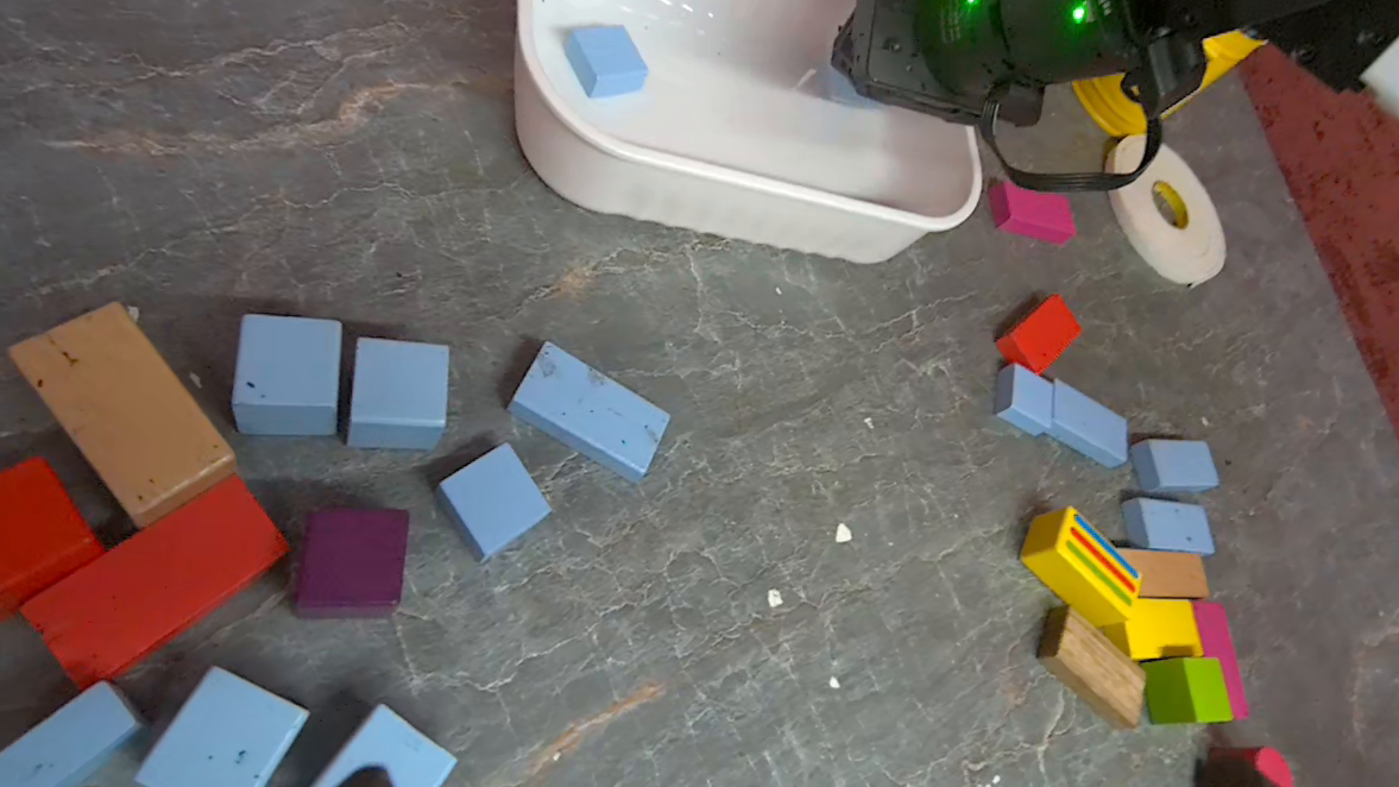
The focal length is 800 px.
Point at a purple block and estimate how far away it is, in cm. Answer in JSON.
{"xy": [351, 552], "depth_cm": 25.7}
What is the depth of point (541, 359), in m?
0.328
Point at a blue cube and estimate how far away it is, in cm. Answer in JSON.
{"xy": [50, 760], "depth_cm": 20.6}
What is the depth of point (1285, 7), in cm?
23.2
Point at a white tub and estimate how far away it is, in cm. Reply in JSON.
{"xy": [748, 62], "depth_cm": 46.6}
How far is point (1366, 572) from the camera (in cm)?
60.0
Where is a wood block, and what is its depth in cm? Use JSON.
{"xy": [106, 384], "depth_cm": 24.1}
